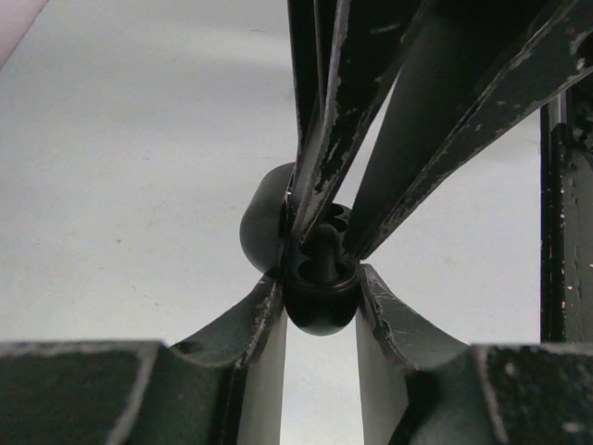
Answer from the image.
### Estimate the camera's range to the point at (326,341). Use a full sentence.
From the viewpoint of this photo, the point at (326,341) is 39.2 cm away.

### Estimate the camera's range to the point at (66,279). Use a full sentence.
From the viewpoint of this photo, the point at (66,279) is 43.6 cm away.

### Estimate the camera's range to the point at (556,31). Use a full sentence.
From the viewpoint of this photo, the point at (556,31) is 6.4 cm away.

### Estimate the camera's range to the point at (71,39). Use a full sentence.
From the viewpoint of this photo, the point at (71,39) is 57.2 cm away.

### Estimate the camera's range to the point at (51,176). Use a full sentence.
From the viewpoint of this photo, the point at (51,176) is 48.7 cm away.

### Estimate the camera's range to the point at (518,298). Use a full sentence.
From the viewpoint of this photo, the point at (518,298) is 39.5 cm away.

